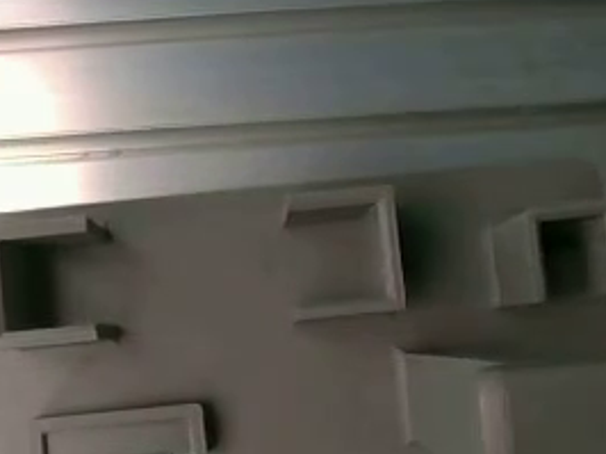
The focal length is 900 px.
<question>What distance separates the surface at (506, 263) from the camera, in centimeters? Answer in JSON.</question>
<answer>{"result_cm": 30.2}</answer>
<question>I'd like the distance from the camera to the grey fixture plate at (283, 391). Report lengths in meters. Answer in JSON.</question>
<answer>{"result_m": 0.307}</answer>
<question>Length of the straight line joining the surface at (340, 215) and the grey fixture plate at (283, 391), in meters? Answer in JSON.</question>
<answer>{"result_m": 0.063}</answer>
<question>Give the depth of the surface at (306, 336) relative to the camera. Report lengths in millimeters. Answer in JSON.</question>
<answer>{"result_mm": 309}</answer>
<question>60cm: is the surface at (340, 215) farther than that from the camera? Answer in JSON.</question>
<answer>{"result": false}</answer>
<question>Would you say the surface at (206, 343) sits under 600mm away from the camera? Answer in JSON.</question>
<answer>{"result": true}</answer>
